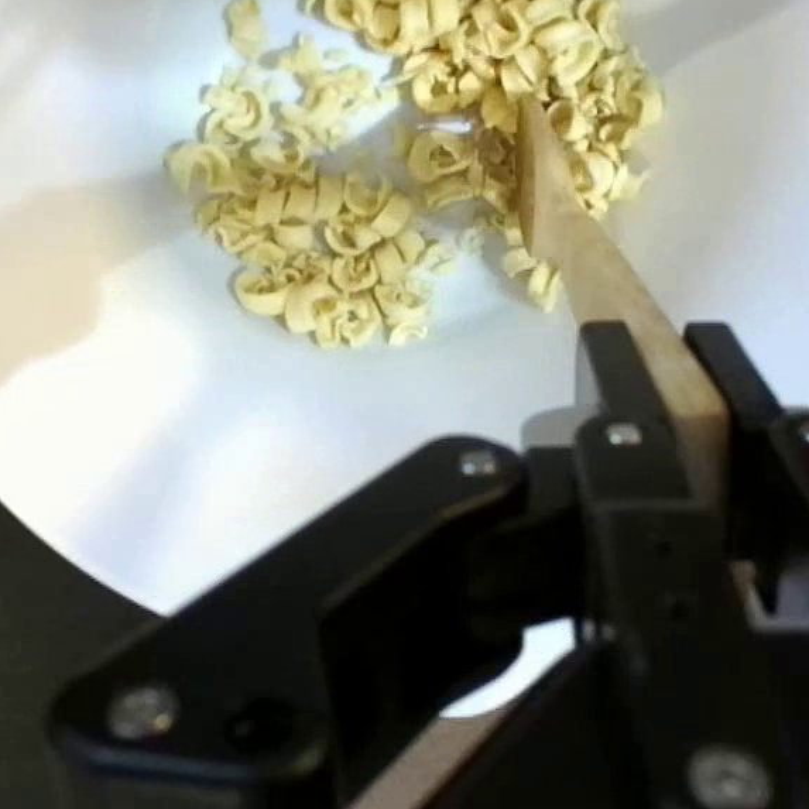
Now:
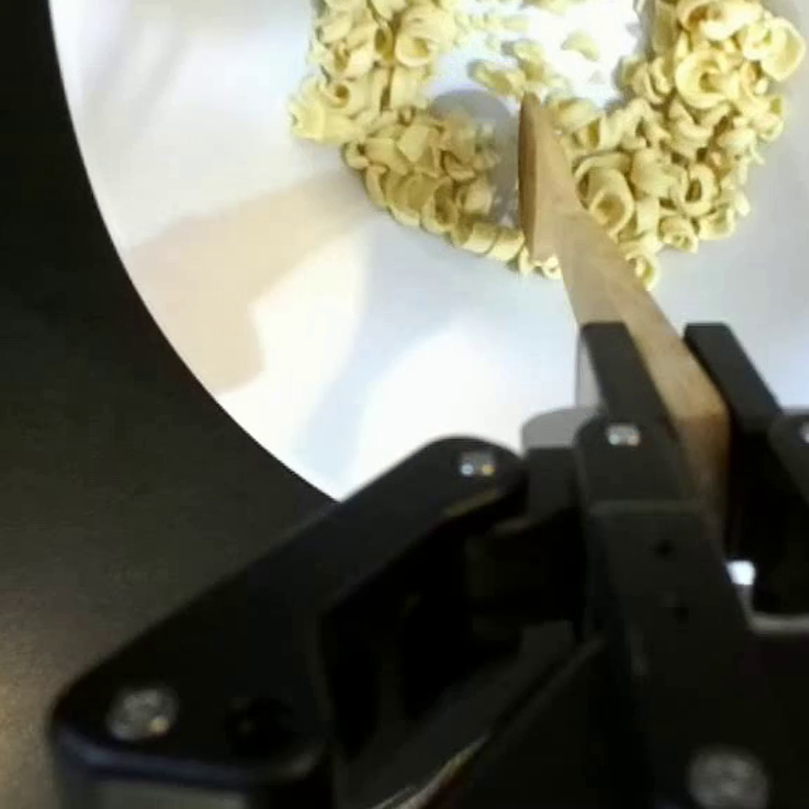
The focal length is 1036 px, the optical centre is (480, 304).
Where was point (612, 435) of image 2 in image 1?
on the gripper
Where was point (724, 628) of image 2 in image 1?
on the gripper
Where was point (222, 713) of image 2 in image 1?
on the gripper
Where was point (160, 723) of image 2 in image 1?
on the gripper
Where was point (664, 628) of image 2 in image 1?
on the gripper
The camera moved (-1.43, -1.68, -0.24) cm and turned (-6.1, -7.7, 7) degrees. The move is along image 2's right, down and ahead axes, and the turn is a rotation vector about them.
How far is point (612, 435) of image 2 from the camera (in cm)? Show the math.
In image 1: it moves with the camera, so can't triangulate
Depth ≈ 12.8 cm
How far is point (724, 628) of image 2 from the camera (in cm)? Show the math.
In image 1: it moves with the camera, so can't triangulate
Depth ≈ 8.7 cm
